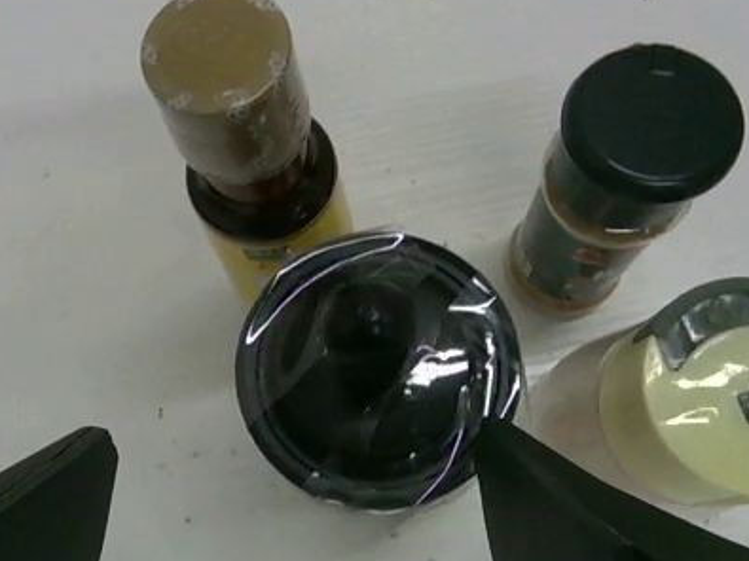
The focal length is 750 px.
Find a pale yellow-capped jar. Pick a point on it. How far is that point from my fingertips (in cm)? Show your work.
Where the fingertips would meet: pixel (293, 441), depth ≈ 14.9 cm
Pale yellow-capped jar: pixel (732, 385), depth ≈ 15.3 cm
Forward = object depth - fingertip depth = 15.3 - 14.9 = 0.4 cm
Right of the fingertips ≈ 9.1 cm
Down from the fingertips ≈ -1.1 cm
Total distance = √(forward² + right² + down²) = √(0.4² + 9.1² + (-1.1)²) = 9.2 cm
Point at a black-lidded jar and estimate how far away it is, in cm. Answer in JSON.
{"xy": [376, 366], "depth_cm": 13.8}
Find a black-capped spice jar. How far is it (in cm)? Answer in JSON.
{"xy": [628, 167], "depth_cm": 16.9}
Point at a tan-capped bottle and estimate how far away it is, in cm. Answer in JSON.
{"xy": [239, 110], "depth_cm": 13.2}
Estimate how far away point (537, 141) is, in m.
0.286
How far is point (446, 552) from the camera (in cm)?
25.2
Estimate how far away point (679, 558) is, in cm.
7.9
